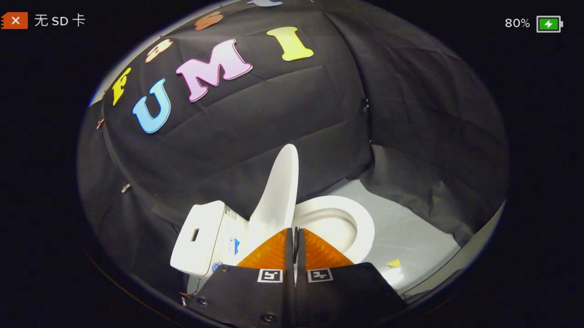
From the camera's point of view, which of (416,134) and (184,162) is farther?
(184,162)

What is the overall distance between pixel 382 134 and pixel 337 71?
1.709ft

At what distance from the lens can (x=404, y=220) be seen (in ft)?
2.304

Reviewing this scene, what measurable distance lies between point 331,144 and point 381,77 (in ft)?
1.838

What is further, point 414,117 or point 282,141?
point 282,141

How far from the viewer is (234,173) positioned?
84.7cm

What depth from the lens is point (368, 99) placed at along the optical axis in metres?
0.710

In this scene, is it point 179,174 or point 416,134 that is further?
point 179,174

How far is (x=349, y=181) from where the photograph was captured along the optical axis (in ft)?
4.143

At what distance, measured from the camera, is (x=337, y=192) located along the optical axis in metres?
1.211

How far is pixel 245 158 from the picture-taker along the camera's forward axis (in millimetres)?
811

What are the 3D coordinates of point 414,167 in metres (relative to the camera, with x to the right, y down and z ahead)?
(0.697, 0.007, 0.655)

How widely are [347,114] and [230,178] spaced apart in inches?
33.50

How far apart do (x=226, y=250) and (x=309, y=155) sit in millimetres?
726

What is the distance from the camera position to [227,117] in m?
0.659

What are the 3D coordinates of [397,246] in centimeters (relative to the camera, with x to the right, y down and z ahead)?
(58.9, 53.5, 56.1)

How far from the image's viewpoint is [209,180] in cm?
83.5

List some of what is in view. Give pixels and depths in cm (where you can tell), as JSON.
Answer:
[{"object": "pale grey floor", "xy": [410, 232], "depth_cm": 58.9}, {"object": "small yellow scrap", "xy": [393, 263]}, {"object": "toilet lid", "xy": [278, 191]}]
